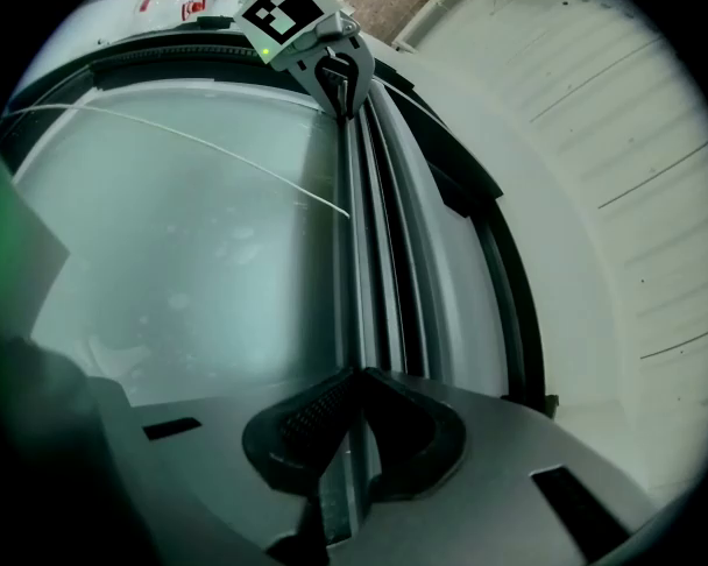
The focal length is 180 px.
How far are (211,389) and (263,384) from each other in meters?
0.044

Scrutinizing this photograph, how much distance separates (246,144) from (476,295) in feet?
2.180

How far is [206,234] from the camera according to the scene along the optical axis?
136 mm

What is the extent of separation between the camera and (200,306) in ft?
0.390

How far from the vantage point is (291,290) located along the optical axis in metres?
0.161

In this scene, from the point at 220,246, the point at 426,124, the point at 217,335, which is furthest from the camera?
the point at 426,124

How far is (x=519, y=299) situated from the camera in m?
0.512

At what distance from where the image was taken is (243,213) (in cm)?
15.9

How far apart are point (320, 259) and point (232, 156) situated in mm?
181

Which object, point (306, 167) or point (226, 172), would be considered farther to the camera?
point (306, 167)

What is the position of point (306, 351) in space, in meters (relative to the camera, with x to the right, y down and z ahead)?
(-0.043, 0.062, 0.152)

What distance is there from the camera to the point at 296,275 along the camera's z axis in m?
0.168

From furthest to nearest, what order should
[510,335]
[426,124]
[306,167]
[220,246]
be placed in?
[510,335] → [426,124] → [306,167] → [220,246]

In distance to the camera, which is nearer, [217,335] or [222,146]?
[217,335]

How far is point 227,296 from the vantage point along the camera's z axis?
0.434 feet

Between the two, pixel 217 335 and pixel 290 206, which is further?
pixel 290 206

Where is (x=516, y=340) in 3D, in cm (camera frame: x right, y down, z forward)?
(59.7, 21.4, 49.0)

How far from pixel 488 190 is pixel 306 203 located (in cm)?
81.4

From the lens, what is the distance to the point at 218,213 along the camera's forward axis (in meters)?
0.146

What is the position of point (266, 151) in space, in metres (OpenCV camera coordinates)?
(-0.122, -0.180, 0.194)

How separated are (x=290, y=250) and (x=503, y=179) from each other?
3.267ft

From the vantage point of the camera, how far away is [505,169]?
0.589 m

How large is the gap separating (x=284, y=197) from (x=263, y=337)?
0.510ft
